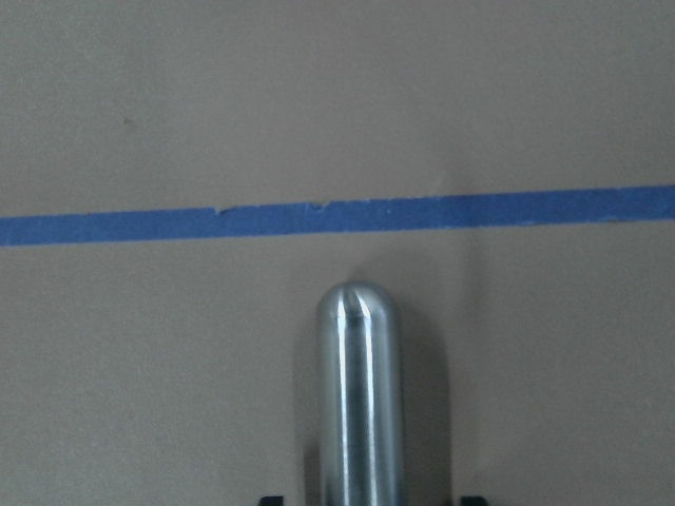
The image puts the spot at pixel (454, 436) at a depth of 152 mm.
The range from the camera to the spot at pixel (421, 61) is 147 mm.
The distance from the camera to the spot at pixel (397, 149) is 149 mm.
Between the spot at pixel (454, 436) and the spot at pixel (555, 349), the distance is 41 mm.
